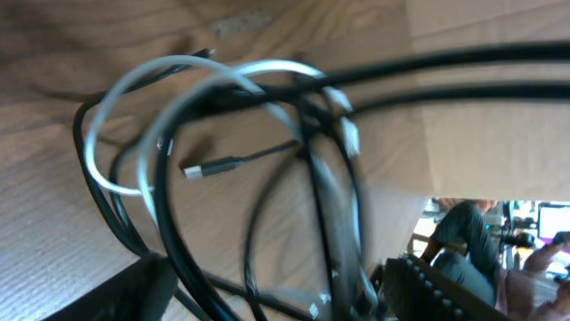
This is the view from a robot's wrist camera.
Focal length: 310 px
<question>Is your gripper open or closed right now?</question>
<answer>Open</answer>
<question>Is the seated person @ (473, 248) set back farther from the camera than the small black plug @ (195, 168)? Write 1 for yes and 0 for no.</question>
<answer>1</answer>
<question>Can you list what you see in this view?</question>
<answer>Black and white cables, a wooden surface, dark gripper fingers, a person in the background</answer>
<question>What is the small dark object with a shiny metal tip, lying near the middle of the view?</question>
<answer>A cable's plug</answer>
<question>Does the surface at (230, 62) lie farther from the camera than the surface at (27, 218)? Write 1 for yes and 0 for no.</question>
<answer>1</answer>
